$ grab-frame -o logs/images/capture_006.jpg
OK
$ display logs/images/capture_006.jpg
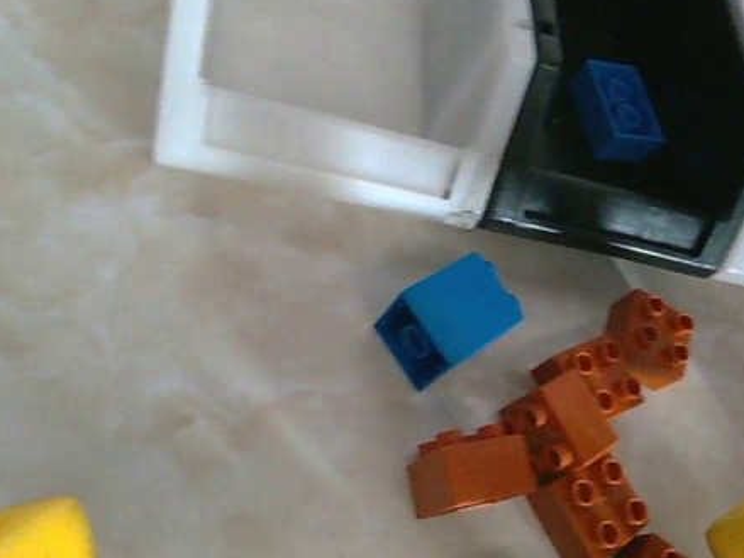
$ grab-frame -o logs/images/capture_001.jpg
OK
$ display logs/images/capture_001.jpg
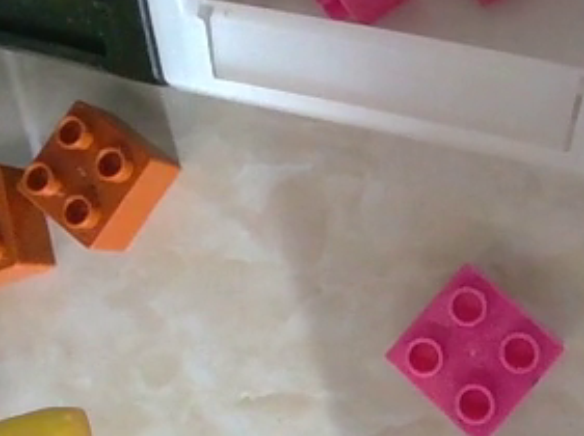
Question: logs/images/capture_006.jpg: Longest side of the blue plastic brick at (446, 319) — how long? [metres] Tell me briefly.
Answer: Maybe 0.049 meters.

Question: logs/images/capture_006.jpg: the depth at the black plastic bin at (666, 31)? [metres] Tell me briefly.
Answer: Estimated at 0.347 meters.

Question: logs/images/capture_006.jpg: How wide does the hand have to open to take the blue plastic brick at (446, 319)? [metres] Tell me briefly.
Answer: roughly 0.032 meters

